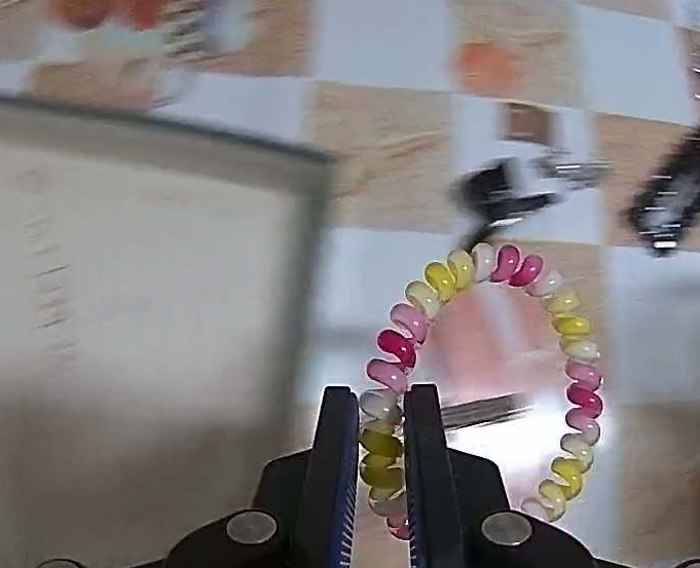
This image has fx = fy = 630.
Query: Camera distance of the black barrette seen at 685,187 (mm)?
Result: 259mm
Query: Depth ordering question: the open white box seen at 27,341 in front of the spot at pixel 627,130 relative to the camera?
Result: yes
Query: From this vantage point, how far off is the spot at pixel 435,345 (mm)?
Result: 237mm
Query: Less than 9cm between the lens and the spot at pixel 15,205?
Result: no
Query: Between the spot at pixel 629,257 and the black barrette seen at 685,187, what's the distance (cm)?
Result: 4.7cm
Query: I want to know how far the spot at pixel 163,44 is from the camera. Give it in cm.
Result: 26.0cm
